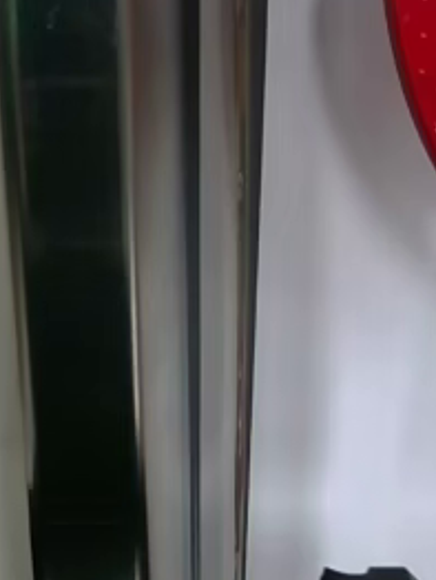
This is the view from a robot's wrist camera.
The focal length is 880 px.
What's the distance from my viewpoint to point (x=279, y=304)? approximately 11.2 centimetres
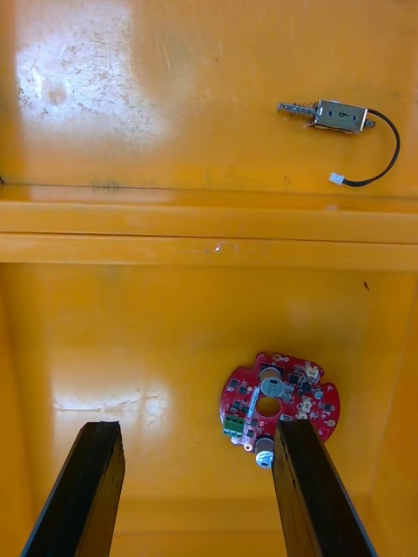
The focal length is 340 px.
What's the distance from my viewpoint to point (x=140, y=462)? approximately 28.7 centimetres
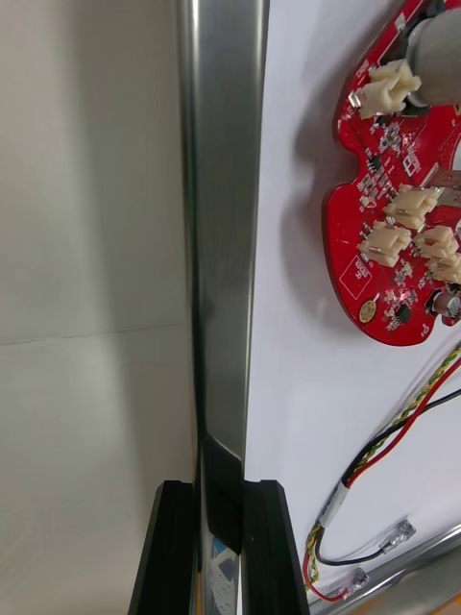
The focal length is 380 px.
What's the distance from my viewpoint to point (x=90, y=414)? approximately 12.7 centimetres
